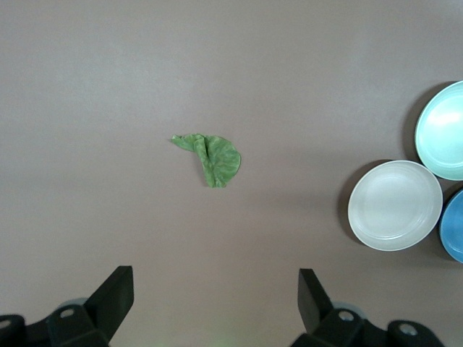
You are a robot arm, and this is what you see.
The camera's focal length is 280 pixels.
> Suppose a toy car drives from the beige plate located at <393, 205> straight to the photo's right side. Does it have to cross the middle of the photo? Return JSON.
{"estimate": "no"}
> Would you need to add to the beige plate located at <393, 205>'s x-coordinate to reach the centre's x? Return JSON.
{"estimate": "no"}
